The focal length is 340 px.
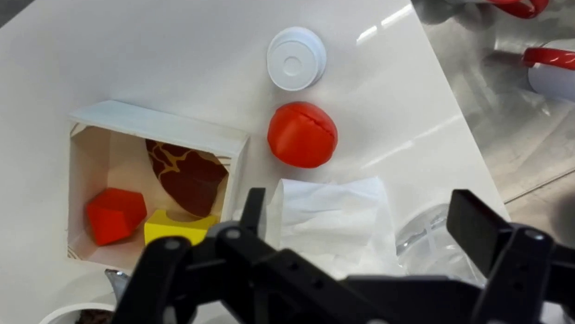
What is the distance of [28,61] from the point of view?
0.996ft

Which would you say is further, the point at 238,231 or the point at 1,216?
the point at 1,216

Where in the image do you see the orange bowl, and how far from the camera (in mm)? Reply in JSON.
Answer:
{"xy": [303, 134], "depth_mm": 266}

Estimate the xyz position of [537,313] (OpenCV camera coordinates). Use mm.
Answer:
(53, 32, 72)

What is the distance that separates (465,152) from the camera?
1.059ft

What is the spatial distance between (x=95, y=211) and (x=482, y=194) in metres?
0.365

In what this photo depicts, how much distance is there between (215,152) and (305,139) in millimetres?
70

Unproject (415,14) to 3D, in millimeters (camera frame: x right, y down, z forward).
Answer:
(105, -121, 279)

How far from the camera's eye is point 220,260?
0.111 meters

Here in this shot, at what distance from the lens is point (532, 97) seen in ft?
1.539

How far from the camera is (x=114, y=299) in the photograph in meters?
0.334

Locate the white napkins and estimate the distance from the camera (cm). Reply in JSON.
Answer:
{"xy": [335, 220], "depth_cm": 27.8}

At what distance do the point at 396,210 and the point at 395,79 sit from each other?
5.03 inches

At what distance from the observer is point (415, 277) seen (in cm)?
9.7

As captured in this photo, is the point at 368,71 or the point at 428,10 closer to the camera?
the point at 368,71

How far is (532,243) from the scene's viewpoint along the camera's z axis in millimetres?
108

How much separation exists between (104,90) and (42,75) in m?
0.055

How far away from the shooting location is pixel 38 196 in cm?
34.9

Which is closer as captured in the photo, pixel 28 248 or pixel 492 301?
pixel 492 301
